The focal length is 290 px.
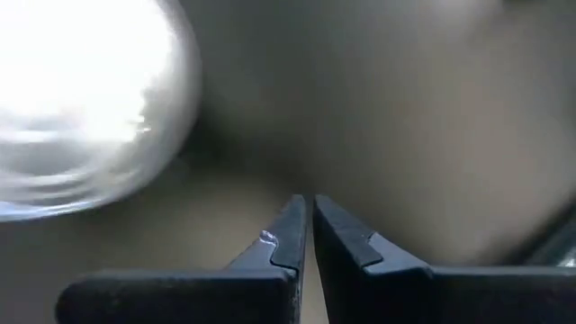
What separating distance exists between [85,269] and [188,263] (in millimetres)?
46

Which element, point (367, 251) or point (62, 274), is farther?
point (62, 274)

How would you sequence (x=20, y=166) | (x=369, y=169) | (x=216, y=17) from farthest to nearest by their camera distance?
(x=369, y=169)
(x=216, y=17)
(x=20, y=166)

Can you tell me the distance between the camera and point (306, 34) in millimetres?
150

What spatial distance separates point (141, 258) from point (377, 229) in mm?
137

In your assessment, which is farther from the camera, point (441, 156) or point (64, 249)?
point (441, 156)

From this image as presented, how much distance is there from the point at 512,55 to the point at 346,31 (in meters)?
0.131

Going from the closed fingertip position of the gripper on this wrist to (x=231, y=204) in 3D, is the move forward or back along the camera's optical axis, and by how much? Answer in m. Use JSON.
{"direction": "forward", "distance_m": 0.044}

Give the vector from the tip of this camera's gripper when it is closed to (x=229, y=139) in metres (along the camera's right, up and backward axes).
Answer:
(-0.039, 0.030, -0.038)

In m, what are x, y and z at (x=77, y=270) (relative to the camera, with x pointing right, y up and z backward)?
(-0.097, -0.050, -0.134)

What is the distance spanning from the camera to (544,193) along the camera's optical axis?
0.778 feet

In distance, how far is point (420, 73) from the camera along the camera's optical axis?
0.177m

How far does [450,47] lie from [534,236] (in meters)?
0.180

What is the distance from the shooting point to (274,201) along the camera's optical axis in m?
0.161

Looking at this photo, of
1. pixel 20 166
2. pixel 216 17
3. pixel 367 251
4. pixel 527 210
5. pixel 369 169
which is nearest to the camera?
pixel 367 251

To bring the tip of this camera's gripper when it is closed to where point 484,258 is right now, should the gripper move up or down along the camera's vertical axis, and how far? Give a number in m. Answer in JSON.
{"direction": "down", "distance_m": 0.057}

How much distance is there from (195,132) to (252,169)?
3.4cm

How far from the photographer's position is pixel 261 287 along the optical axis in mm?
34

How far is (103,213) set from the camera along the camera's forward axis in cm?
13.2

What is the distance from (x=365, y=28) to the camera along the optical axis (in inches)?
6.31

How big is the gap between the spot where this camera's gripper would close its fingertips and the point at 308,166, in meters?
0.057

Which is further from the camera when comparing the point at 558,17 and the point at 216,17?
the point at 558,17

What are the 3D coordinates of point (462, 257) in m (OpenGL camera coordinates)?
(0.132, -0.072, -0.218)

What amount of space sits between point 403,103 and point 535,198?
0.518 feet

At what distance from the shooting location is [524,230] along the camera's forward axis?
237mm

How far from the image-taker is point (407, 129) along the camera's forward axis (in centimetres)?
18.1

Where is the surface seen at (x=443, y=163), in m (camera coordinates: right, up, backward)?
(0.105, 0.000, -0.195)
